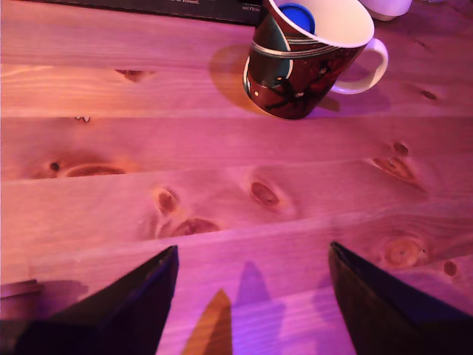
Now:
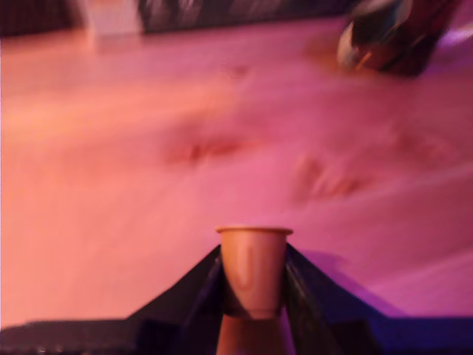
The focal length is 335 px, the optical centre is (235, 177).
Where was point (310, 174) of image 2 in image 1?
[176, 196]
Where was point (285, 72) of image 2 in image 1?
[199, 66]
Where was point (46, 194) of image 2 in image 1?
out of view
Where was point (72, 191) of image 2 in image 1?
out of view
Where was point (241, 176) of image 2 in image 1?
[107, 185]
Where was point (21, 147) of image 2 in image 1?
out of view
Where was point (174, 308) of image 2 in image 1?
on the gripper
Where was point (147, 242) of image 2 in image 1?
out of view
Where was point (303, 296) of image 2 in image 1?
on the gripper
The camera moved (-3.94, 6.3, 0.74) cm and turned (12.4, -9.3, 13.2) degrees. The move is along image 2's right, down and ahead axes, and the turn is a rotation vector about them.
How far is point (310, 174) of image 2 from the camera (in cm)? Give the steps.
In image 1: (176, 196)
Lens distortion: small
Without the rotation = (176, 196) rotated by (-12.4, 9.3, -13.2) degrees = (244, 277)
Parallax in y = 277 - 174 = 103 px
Pixels from centre = 277 - 177 = 100 px
Depth = (focal length * move down - pixels from centre * move ahead) / parallax = (335 * 6.3 - 100 * 0.74) / 103 = (2110.5 - 74) / 103 = 2036.5 / 103 = 19.8 cm
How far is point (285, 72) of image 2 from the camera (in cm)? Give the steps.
In image 1: (199, 66)
Lens distortion: small
Without the rotation = (199, 66) rotated by (-12.4, 9.3, -13.2) degrees = (239, 147)
Parallax in y = 147 - 72 = 75 px
Pixels from centre = 147 - 177 = -30 px
Depth = (focal length * move down - pixels from centre * move ahead) / parallax = (335 * 6.3 - (-30) * 0.74) / 75 = (2110.5 - (-22.2)) / 75 = 2132.7 / 75 = 28.4 cm
